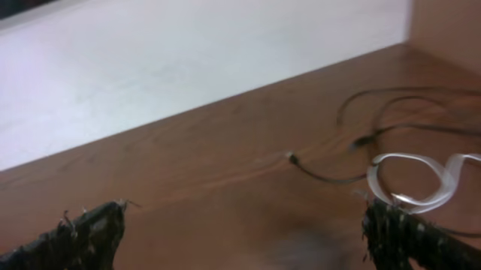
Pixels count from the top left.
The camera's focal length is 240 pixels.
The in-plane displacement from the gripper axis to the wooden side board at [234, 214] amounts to 0.8 centimetres to the left and 24.3 centimetres down.
